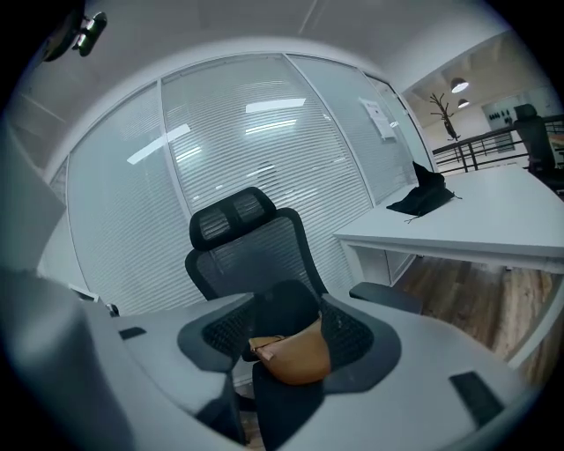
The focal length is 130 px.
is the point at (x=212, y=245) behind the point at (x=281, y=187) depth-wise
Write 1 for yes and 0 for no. 0
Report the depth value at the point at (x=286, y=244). The camera is separated from the point at (x=286, y=244) by 563 millimetres.
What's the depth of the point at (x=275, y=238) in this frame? Along the camera's viewing axis, the point at (x=275, y=238) is 564 millimetres out.
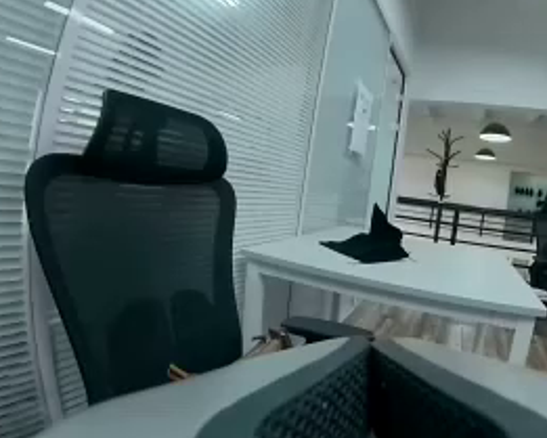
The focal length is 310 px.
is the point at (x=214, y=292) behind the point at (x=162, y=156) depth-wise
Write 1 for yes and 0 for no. 1
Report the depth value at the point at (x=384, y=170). The camera is separated from the point at (x=384, y=170) by 2949 millimetres.
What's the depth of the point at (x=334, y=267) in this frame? Along the camera's viewing axis, the point at (x=334, y=267) is 1041 millimetres out.
